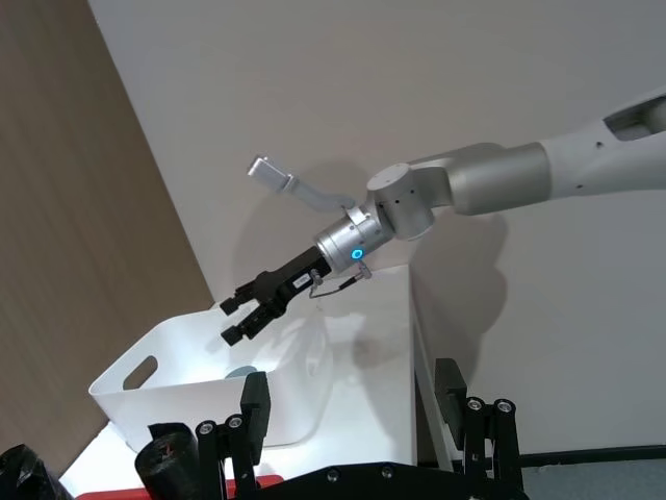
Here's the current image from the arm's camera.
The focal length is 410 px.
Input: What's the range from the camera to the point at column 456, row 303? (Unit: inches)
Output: ~37.1 in.
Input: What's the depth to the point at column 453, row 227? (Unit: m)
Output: ~0.866 m.
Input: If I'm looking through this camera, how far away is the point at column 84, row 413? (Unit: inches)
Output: ~24.5 in.
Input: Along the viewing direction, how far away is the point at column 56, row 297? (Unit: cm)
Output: ~61.5 cm.
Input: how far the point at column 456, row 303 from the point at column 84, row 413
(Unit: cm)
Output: ~74.6 cm.
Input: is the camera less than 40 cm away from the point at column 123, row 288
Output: No.
